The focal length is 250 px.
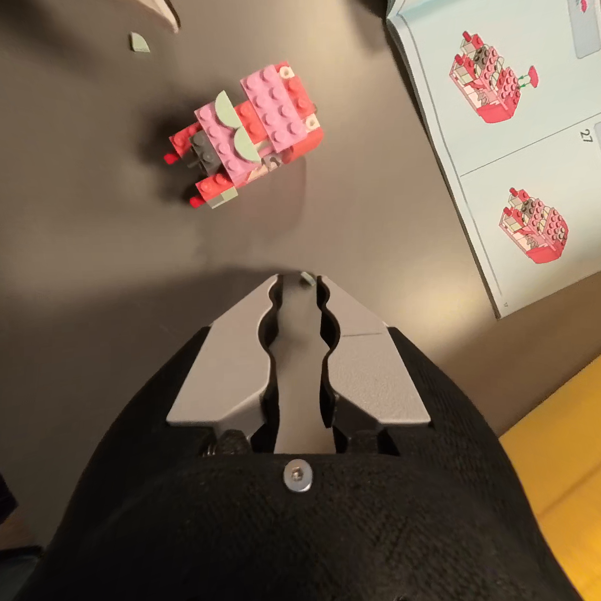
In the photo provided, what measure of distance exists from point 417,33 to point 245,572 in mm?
237

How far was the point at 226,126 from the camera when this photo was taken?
0.113 m

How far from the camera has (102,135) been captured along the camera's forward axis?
142 mm

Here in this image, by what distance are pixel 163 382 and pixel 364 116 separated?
0.573ft

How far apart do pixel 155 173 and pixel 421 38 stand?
173mm

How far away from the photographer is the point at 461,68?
0.151 meters

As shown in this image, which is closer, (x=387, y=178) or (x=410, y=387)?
(x=410, y=387)

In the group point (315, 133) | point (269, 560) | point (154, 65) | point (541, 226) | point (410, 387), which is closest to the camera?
point (269, 560)

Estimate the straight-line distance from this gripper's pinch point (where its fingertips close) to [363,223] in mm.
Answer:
52

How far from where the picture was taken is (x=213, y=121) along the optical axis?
4.45 inches

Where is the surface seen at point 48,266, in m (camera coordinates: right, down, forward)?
(-0.145, -0.020, 0.145)

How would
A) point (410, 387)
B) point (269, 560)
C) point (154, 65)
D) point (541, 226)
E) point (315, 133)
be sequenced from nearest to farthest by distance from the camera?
point (269, 560)
point (410, 387)
point (315, 133)
point (154, 65)
point (541, 226)

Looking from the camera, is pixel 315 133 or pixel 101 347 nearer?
pixel 315 133

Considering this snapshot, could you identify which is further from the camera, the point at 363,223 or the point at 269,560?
the point at 363,223

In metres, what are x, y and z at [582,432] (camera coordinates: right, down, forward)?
(0.156, 0.073, 0.140)

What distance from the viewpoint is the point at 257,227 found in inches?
6.00

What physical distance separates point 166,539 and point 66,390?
0.525 ft

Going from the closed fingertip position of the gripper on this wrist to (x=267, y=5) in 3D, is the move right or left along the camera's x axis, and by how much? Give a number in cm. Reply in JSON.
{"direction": "left", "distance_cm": 1.8}

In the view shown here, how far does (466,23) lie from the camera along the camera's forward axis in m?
0.148

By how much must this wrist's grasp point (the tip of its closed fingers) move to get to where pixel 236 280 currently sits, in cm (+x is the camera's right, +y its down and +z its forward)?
(-3.9, 0.2, 0.1)

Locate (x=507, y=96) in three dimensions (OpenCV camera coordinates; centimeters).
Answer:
(12.8, -12.6, 15.6)

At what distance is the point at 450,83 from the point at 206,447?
0.722ft

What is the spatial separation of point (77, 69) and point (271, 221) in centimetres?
13.2

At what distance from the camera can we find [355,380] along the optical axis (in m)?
0.074

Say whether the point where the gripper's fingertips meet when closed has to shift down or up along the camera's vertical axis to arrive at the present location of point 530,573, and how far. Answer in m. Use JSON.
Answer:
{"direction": "down", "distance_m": 0.057}

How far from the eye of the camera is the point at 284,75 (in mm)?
113

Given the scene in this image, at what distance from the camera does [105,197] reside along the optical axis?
145 millimetres
